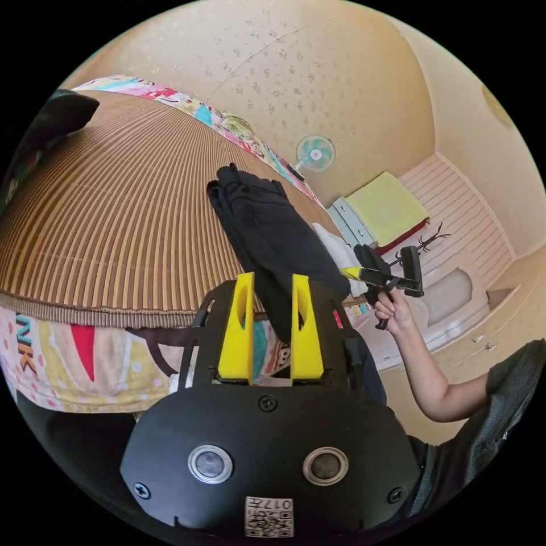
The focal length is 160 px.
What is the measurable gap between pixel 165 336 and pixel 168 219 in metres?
0.141

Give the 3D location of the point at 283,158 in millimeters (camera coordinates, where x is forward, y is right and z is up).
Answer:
(1405, 75, 1253)

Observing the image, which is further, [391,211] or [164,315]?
[391,211]

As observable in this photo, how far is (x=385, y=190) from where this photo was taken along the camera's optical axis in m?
1.766

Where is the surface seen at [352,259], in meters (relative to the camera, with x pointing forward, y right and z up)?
(0.718, 0.367, 0.097)

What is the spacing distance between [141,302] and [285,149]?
5.979 ft

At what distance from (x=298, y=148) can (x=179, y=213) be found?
4.968 feet

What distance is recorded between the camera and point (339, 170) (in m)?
1.686

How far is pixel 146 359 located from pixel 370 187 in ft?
8.972

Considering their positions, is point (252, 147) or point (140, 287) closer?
point (140, 287)

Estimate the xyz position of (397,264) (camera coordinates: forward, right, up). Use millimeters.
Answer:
(1854, 1687, 210)

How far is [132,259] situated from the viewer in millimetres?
115

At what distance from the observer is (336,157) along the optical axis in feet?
4.951

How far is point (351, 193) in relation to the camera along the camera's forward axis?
2.077 m

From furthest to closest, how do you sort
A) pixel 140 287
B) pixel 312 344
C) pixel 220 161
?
pixel 220 161 > pixel 140 287 > pixel 312 344

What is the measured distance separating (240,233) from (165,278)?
4.83 inches

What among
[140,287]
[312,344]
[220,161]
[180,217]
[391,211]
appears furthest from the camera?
[391,211]

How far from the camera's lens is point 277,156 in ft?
4.256

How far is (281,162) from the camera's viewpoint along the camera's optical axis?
3.912 feet

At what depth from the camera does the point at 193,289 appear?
0.152 meters

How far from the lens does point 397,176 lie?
184.2 cm

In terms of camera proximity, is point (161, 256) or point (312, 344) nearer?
point (312, 344)

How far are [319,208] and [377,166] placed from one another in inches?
63.71
